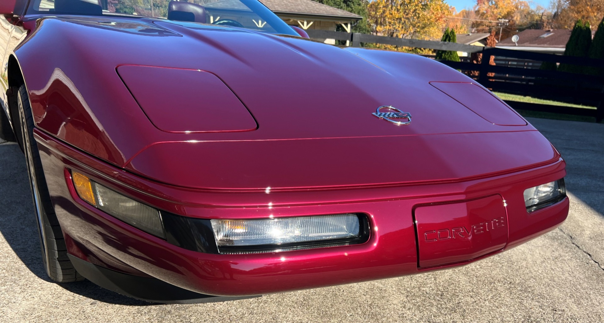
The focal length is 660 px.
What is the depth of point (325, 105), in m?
2.007
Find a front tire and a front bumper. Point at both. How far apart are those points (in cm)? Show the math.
Front tire: pixel (44, 202), depth ≈ 196.4 cm
Front bumper: pixel (286, 265), depth ≈ 164.3 cm
Difference in the image plane ≈ 74.0 cm
Depth difference = 196.4 − 164.3 = 32.1 cm
Straight-line distance = √(difference in the image plane² + depth difference²) = √(74.0² + 32.1²) = 80.7 cm
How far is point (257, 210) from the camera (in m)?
1.628
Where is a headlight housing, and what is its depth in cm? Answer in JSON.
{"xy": [288, 233], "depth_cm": 166.6}
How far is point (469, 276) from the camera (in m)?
2.383
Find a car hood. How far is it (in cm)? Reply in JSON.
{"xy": [294, 111], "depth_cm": 193.7}
